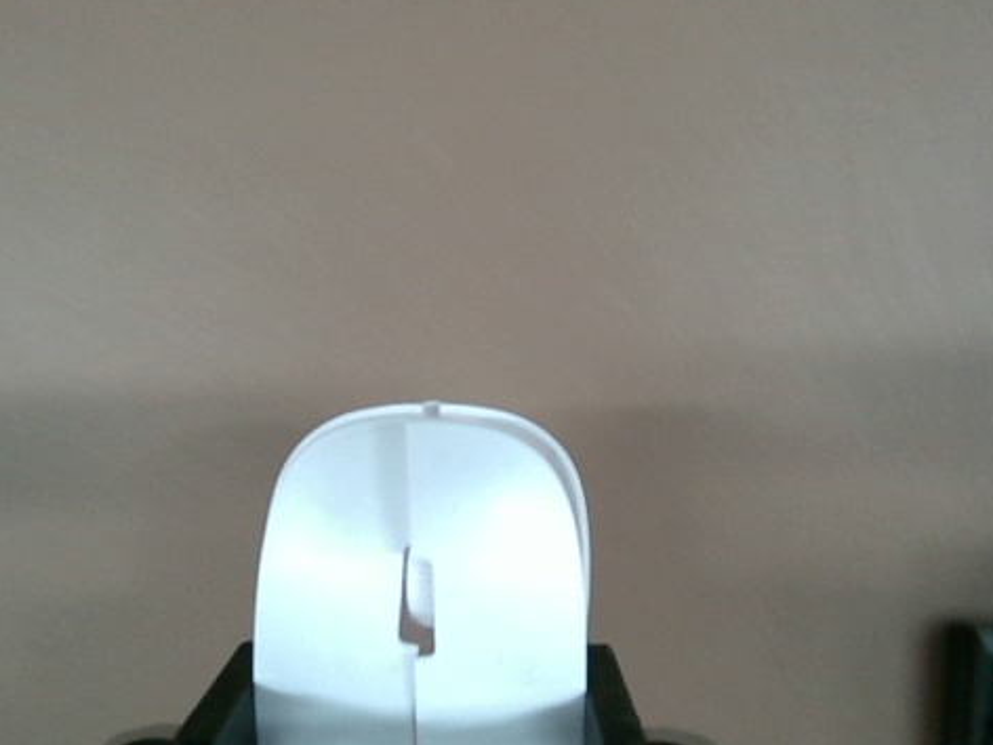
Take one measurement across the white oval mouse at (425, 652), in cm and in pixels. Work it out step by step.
True span ≈ 5.7 cm
Edge pixels: (255, 652), (585, 652)
Apparent span = 585 - 255 = 330 px
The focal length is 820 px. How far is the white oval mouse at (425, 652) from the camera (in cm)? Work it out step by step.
Distance from the camera = focal length · true span / apparent span = 820 · 5.7 / 330 = 14.2 cm
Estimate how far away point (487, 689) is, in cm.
13.8
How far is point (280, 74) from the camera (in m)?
0.210
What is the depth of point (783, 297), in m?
0.207
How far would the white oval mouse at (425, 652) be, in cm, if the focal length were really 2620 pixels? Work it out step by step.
Distance from the camera = focal length · true span / apparent span = 2620 · 5.7 / 330 = 45.3 cm
